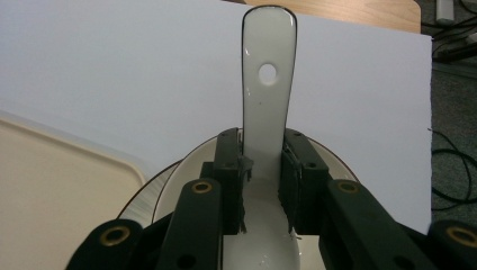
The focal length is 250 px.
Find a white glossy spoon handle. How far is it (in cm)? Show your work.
Location: (269, 27)
Edge pixels: (243, 93), (289, 93)
Size in pixels = 289 − 243 = 46 px
Physical size ≈ 1.6 cm
Distance = focal length × physical size / size in pixels = 250 × 1.6 / 46 = 8.7 cm
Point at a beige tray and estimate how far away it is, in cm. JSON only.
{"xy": [69, 188], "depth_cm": 21.1}
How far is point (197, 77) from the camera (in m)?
0.264
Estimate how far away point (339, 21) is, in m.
0.290
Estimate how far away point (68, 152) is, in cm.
22.6
